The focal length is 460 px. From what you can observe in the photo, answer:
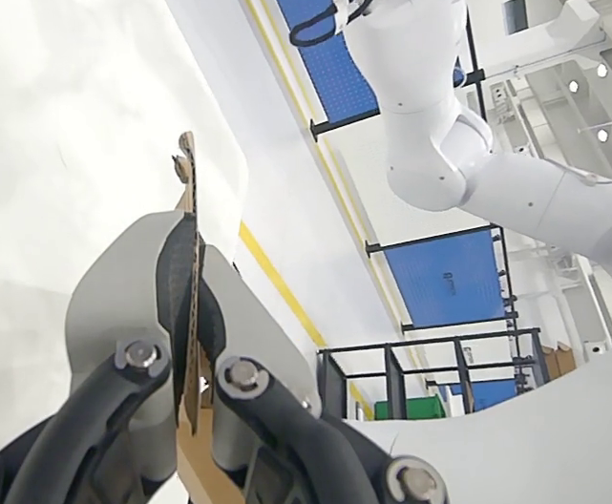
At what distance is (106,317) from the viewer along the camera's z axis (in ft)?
0.31

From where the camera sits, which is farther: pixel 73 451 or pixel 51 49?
pixel 51 49

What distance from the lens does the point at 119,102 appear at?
0.44 m

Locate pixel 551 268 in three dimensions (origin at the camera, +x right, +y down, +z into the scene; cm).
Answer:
(231.7, 16.1, 495.3)

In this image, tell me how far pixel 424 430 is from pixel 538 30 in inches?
237.45

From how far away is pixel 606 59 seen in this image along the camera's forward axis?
532.2 centimetres

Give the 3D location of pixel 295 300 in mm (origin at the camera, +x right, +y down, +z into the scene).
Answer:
(-60, 264, 2566)

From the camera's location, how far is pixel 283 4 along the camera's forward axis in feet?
9.20

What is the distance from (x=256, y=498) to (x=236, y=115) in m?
2.37

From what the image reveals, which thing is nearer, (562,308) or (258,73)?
(258,73)

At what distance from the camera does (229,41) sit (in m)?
2.44

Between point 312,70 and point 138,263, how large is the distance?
130.42 inches

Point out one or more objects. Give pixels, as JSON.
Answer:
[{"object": "thin sheet", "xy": [191, 182]}]

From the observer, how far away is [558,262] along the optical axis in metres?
4.96

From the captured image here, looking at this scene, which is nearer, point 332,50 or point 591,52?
point 332,50

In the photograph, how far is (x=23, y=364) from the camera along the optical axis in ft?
0.91

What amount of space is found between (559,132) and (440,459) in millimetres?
5872

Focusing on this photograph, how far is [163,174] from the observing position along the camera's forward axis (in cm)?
50.6
